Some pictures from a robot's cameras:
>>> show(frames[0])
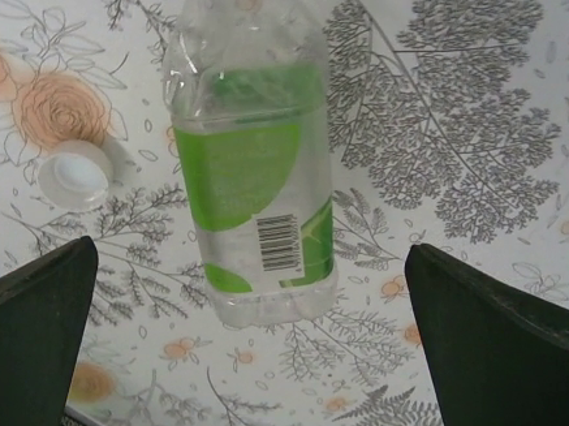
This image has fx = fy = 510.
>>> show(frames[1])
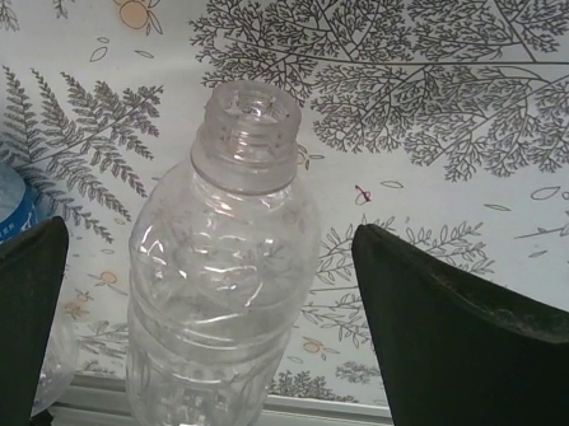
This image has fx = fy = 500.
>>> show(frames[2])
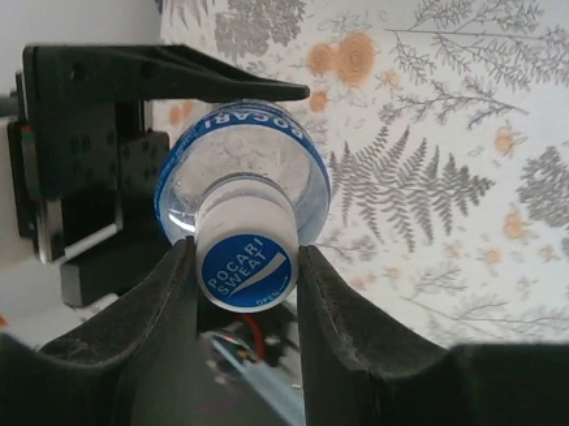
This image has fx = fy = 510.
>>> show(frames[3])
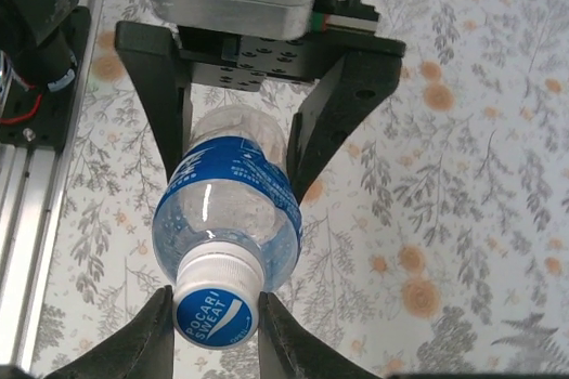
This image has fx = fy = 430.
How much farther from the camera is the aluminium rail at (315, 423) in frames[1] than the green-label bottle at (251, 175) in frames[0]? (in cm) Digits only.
11.1
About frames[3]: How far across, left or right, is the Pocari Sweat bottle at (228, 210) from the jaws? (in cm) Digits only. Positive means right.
0.3
